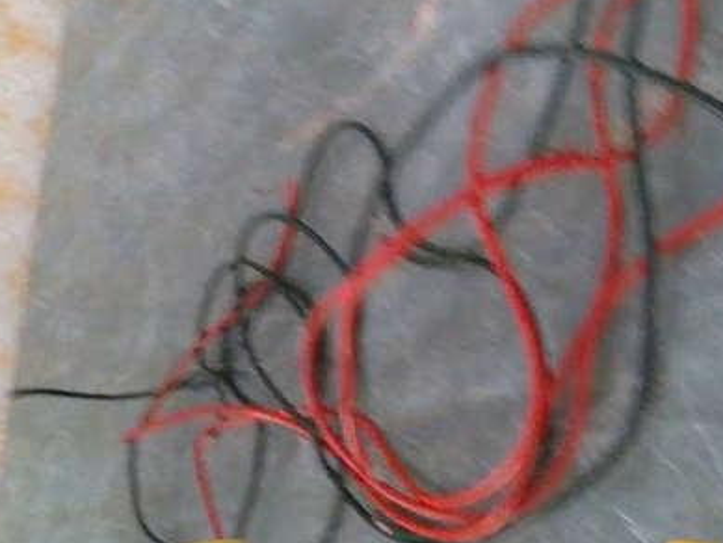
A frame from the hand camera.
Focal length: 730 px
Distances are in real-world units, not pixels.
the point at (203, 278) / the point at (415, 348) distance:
6.5 inches
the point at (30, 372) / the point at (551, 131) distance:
18.7 inches
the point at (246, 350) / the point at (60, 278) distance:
11.1 inches
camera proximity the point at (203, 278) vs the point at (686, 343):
the point at (686, 343)
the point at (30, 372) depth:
22.4 inches
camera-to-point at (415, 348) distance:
9.9 inches
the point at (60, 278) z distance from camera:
21.7 inches
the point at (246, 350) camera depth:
12.7 inches
